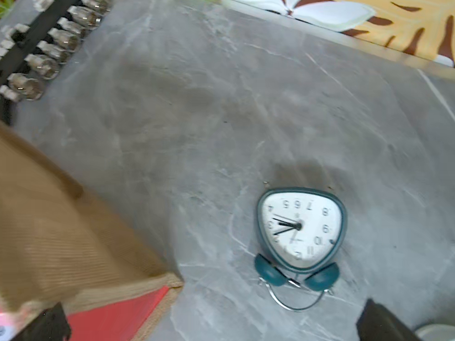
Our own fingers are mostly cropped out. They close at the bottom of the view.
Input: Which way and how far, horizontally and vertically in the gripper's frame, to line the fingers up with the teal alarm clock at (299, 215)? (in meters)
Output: 0.093 to the right, 0.104 down
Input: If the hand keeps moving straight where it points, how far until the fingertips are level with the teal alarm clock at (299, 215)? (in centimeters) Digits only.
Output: 18.7
